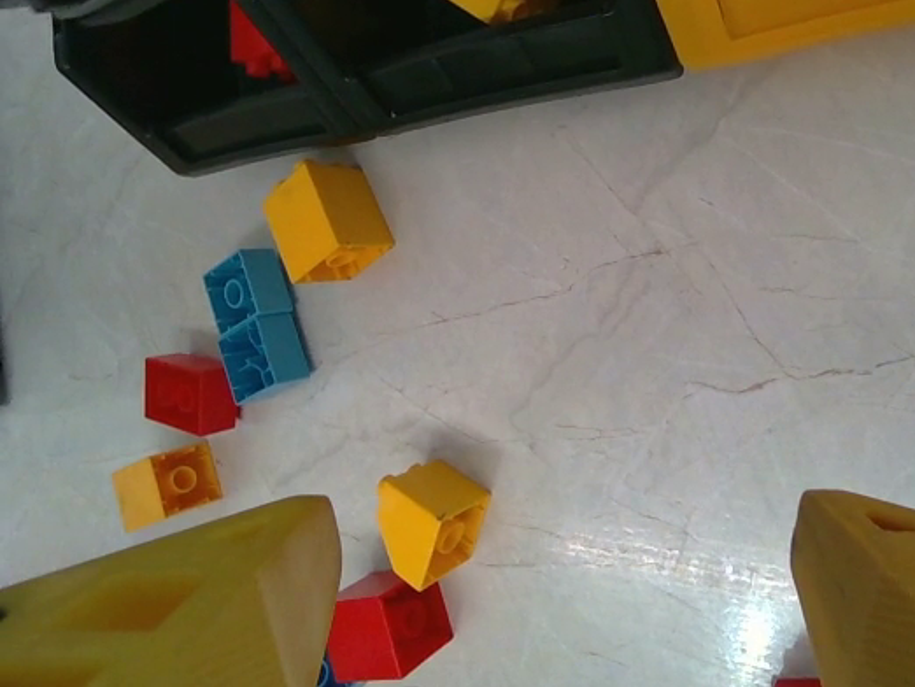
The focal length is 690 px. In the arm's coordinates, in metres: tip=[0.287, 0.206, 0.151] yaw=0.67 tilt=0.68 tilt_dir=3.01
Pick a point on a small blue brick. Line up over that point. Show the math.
Small blue brick: at (263, 349)
Spot straight below the gripper: (780, 385)
Offset right in the picture ≈ -0.217 m
Offset up in the picture ≈ 0.005 m
Picture right, in the arm's axes = (cos(yaw), sin(yaw)) = (cos(0.67), sin(0.67)) = (0.784, 0.621)
Picture up, in the arm's axes = (-sin(yaw), cos(yaw)) = (-0.621, 0.784)
Move = offset right · picture right + offset up · picture up = -0.217 · (0.784, 0.621) + 0.005 · (-0.621, 0.784) = (-0.173, -0.131) m
Goal = tip + move = (0.287, 0.206) + (-0.173, -0.131) = (0.114, 0.075) m
Length of the move = √((-0.173)² + (-0.131)²) = 0.217 m
Lined up before moving (within 0.02 m)? 0.217 ≥ 0.02, so no
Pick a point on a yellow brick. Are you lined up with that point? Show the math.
Yellow brick: at (325, 218)
Spot straight below the gripper: (780, 385)
Offset right in the picture ≈ -0.165 m
Offset up in the picture ≈ 0.059 m
Picture right, in the arm's axes = (cos(yaw), sin(yaw)) = (cos(0.67), sin(0.67)) = (0.784, 0.621)
Picture up, in the arm's axes = (-sin(yaw), cos(yaw)) = (-0.621, 0.784)
Move = offset right · picture right + offset up · picture up = -0.165 · (0.784, 0.621) + 0.059 · (-0.621, 0.784) = (-0.166, -0.056) m
Goal = tip + move = (0.287, 0.206) + (-0.166, -0.056) = (0.121, 0.150) m
Length of the move = √((-0.166)² + (-0.056)²) = 0.175 m
Lined up (within 0.02 m)? 0.175 ≥ 0.02, so no
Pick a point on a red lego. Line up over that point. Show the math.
Red lego: at (188, 396)
Spot straight below the gripper: (780, 385)
Offset right in the picture ≈ -0.276 m
Offset up in the picture ≈ -0.021 m
Picture right, in the arm's axes = (cos(yaw), sin(yaw)) = (cos(0.67), sin(0.67)) = (0.784, 0.621)
Picture up, in the arm's axes = (-sin(yaw), cos(yaw)) = (-0.621, 0.784)
Move = offset right · picture right + offset up · picture up = -0.276 · (0.784, 0.621) + (-0.021) · (-0.621, 0.784) = (-0.203, -0.188) m
Goal = tip + move = (0.287, 0.206) + (-0.203, -0.188) = (0.084, 0.018) m
Length of the move = √((-0.203)² + (-0.188)²) = 0.277 m
Lined up before moving (within 0.02 m)? 0.277 ≥ 0.02, so no
